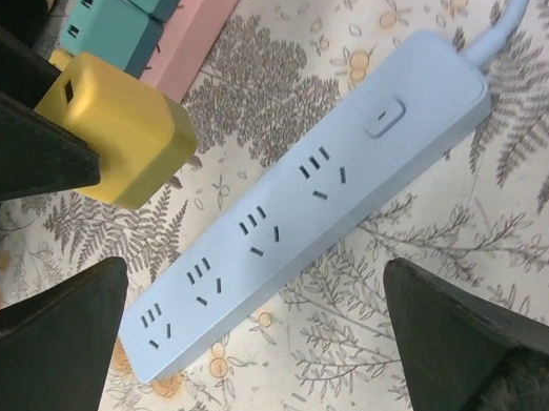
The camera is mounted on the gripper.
Against the yellow plug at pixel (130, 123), in depth from the camera, the pink power strip is farther.
As seen in the photo, from the yellow plug the gripper is off to the right.
Sliding the pink power strip over to the yellow plug would move it in the image in this vertical direction: down.
Horizontally, the pink power strip falls on this side of the gripper in the photo: left
